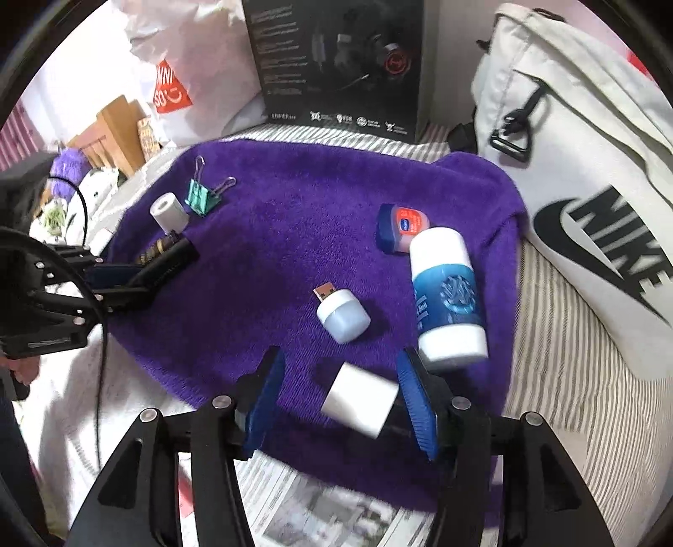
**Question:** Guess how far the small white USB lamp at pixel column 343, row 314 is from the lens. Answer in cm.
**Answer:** 13.2 centimetres, roughly.

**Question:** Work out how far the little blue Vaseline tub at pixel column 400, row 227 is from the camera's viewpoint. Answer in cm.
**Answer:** 16.1 centimetres.

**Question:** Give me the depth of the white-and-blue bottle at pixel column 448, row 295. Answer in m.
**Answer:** The white-and-blue bottle at pixel column 448, row 295 sits about 0.118 metres away.

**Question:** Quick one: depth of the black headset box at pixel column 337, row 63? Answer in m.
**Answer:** The depth is 0.201 metres.

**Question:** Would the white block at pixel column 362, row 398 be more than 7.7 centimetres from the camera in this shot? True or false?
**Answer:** True

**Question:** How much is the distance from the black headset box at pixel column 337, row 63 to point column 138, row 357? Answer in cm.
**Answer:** It's about 31.6 centimetres.

